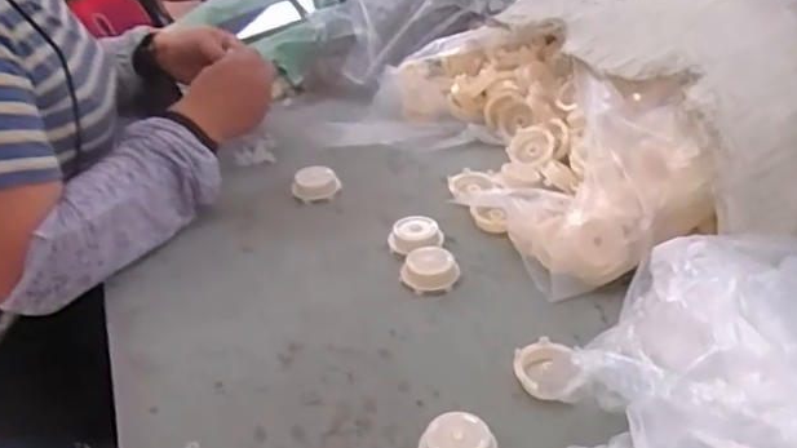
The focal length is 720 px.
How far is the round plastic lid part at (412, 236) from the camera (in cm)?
72.0
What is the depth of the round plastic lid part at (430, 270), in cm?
67.9
